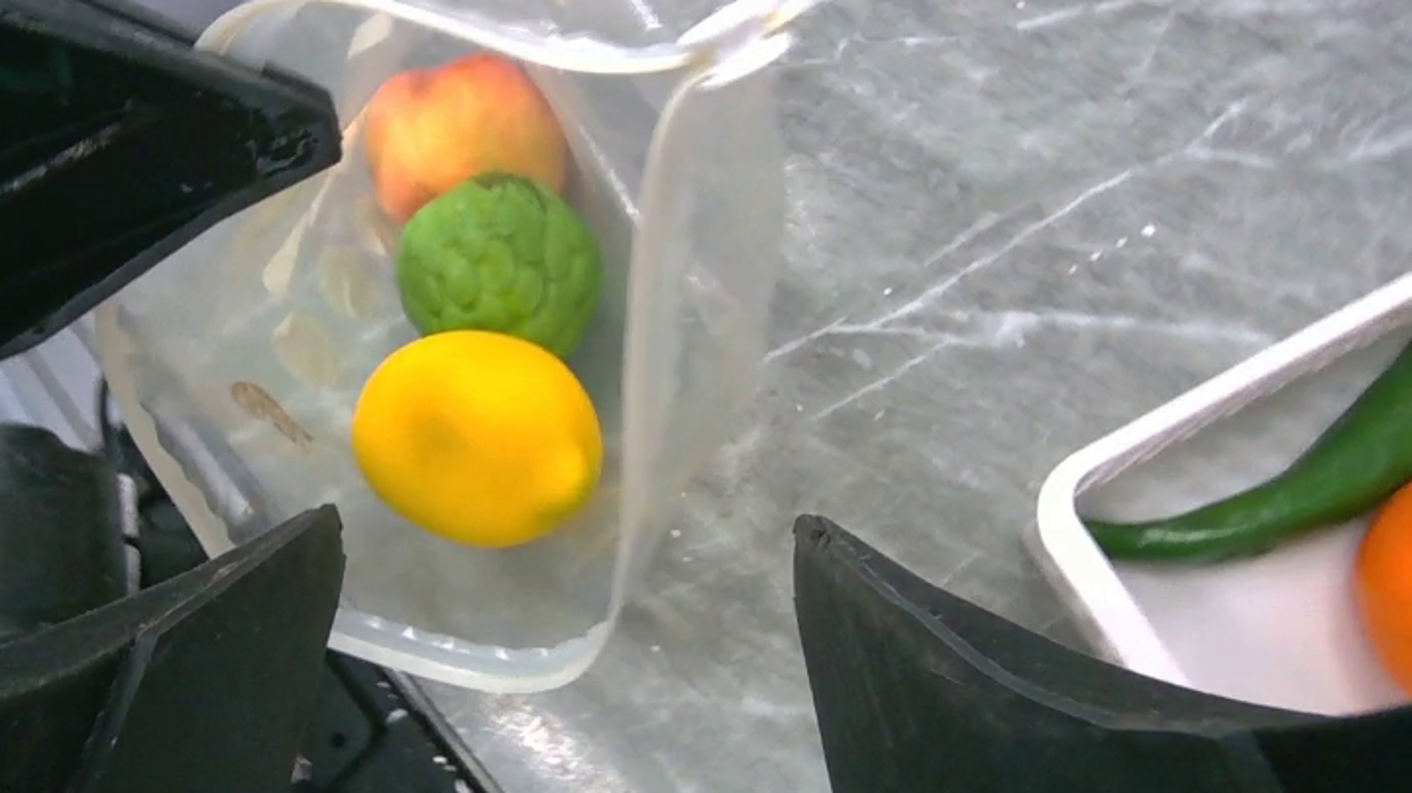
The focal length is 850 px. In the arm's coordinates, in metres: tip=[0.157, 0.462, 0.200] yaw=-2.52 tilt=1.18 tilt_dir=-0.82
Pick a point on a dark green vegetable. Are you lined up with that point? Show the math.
Dark green vegetable: pixel (1346, 475)
Spot straight below the gripper: (728, 609)
Offset right in the image: about 0.191 m
Offset up in the image: about 0.033 m
Image right, in the arm's axes = (cos(yaw), sin(yaw)) = (cos(-2.52), sin(-2.52)) = (-0.813, -0.582)
Image up, in the arm's axes = (-sin(yaw), cos(yaw)) = (0.582, -0.813)
Move = offset right * image right + offset up * image up = 0.191 * (-0.813, -0.582) + 0.033 * (0.582, -0.813) = (-0.136, -0.138) m
New position = tip + move = (0.157, 0.462) + (-0.136, -0.138) = (0.021, 0.324) m
Length of the move = sqrt((-0.136)^2 + (-0.138)^2) = 0.194 m
Lined up (within 0.02 m)? 0.194 >= 0.02, so no
